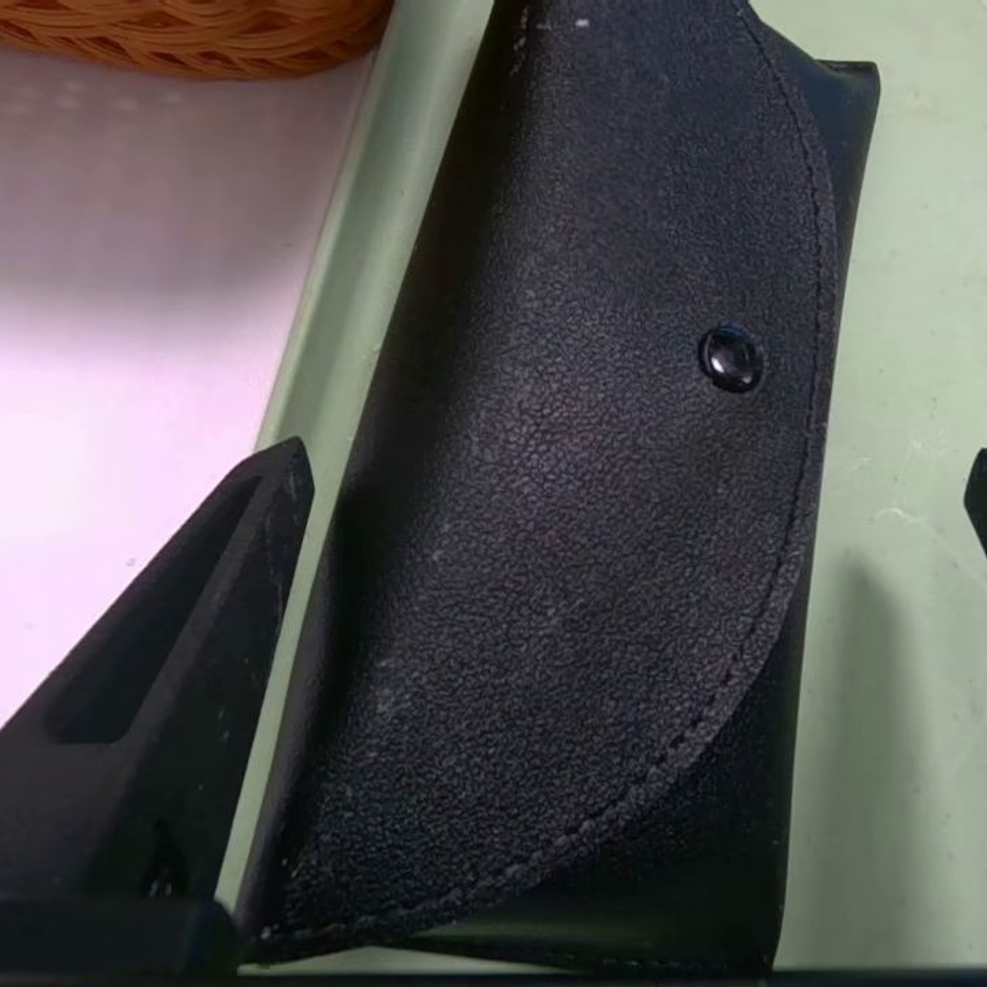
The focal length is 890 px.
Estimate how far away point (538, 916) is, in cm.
11.0
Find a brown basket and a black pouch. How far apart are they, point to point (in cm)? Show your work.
Brown basket: pixel (202, 39), depth ≈ 17.3 cm
Black pouch: pixel (531, 793), depth ≈ 10.5 cm
Offset in the image plane ≈ 14.3 cm
Depth offset = 17.3 - 10.5 = 6.8 cm
Total distance = sqrt(offset in the image plane^2 + depth offset^2) = sqrt(14.3^2 + 6.8^2) = 15.8 cm
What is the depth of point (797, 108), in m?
0.140
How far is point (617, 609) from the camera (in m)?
0.113
